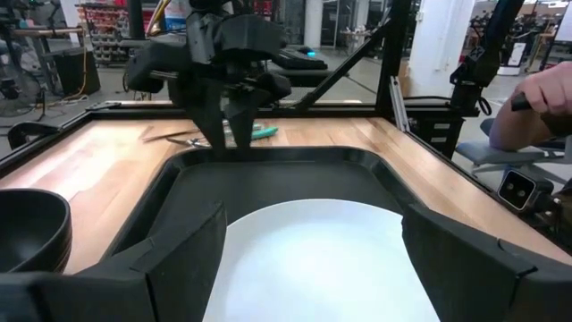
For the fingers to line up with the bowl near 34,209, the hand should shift 26.4 centimetres left.
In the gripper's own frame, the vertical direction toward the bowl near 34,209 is down.
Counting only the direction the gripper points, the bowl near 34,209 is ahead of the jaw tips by 15.5 centimetres.
